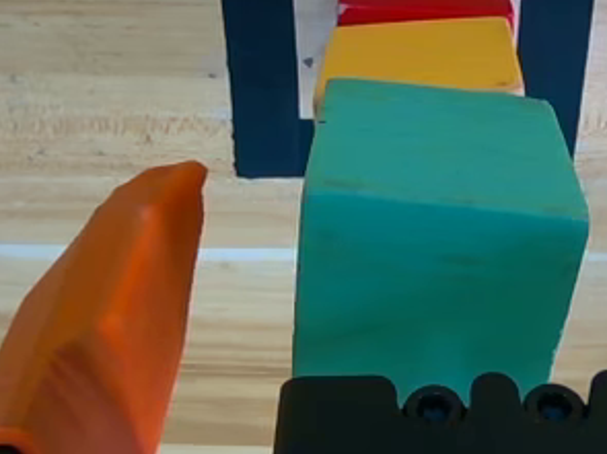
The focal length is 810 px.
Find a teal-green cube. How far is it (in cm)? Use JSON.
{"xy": [443, 214], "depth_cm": 11.1}
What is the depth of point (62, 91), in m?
0.24
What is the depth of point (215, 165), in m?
0.25
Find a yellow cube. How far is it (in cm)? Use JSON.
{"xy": [461, 54], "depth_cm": 16.3}
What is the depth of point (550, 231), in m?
0.11
